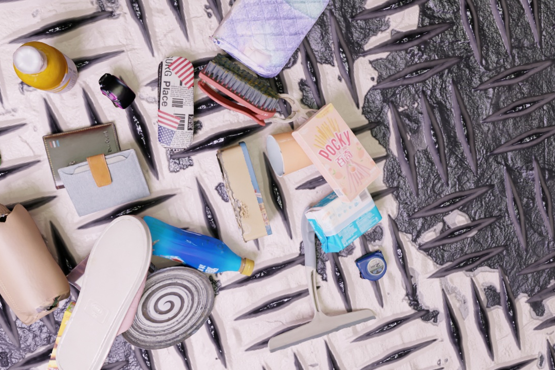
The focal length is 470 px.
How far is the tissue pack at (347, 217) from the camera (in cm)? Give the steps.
Endpoints: (316, 235), (372, 197)
Real size ≈ 12.5 cm
Size in pixels = √((372 - 316)² + (235 - 197)²) = 68 px
Depth = focal length · real size / size in pixels = 470 · 12.5 / 68 = 86.4 cm
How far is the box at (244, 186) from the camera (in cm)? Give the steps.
Endpoints: (230, 146), (258, 238)
Real size ≈ 17.0 cm
Size in pixels = √((258 - 230)² + (238 - 146)²) = 96 px
Depth = focal length · real size / size in pixels = 470 · 17.0 / 96 = 83.2 cm
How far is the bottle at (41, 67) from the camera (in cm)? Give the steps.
Endpoints: (13, 52), (75, 83)
Real size ≈ 10.4 cm
Size in pixels = √((75 - 13)² + (83 - 52)²) = 69 px
Depth = focal length · real size / size in pixels = 470 · 10.4 / 69 = 70.8 cm
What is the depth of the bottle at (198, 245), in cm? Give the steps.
Endpoints: (150, 233), (253, 269)
Real size ≈ 19.5 cm
Size in pixels = √((253 - 150)² + (269 - 233)²) = 109 px
Depth = focal length · real size / size in pixels = 470 · 19.5 / 109 = 84.1 cm
